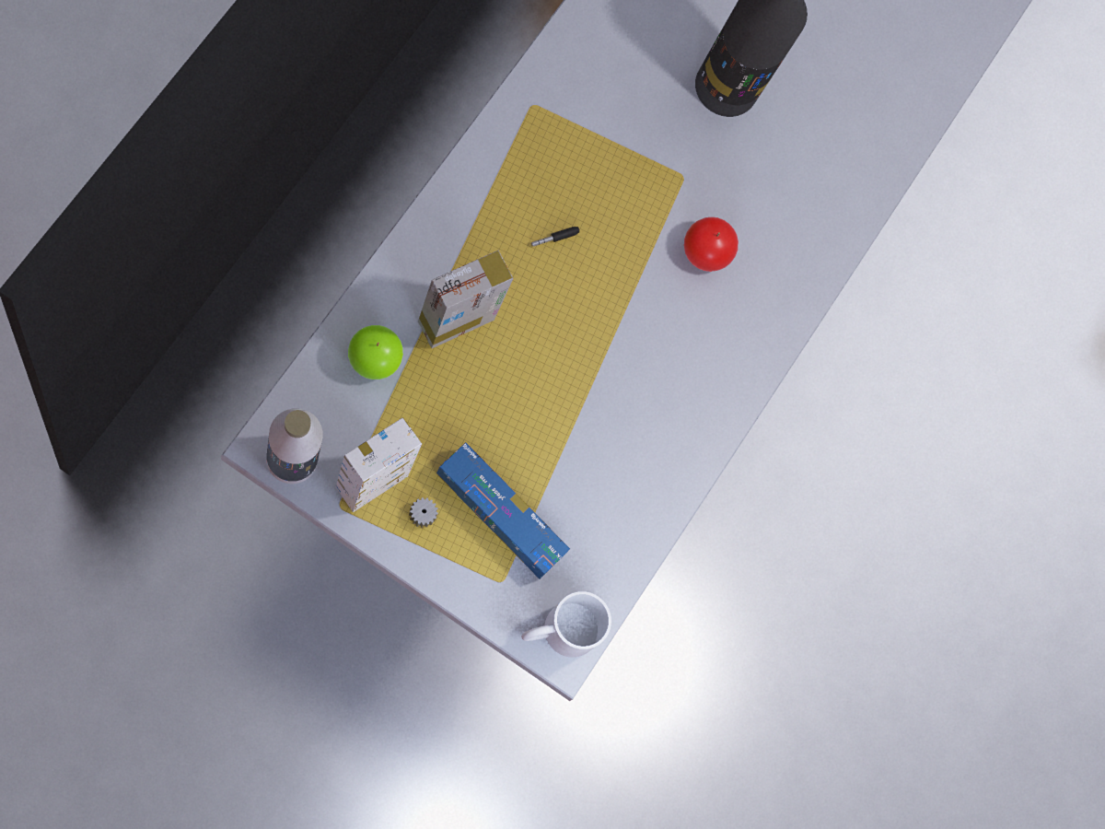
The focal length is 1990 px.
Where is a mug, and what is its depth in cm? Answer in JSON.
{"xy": [575, 624], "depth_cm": 245.7}
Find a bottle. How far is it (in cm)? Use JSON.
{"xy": [294, 446], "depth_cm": 230.3}
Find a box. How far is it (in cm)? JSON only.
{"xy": [502, 510], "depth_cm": 244.0}
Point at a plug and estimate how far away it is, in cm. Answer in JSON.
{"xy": [558, 236], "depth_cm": 257.1}
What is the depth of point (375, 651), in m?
3.27
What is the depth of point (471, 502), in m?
2.45
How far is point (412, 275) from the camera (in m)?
2.54
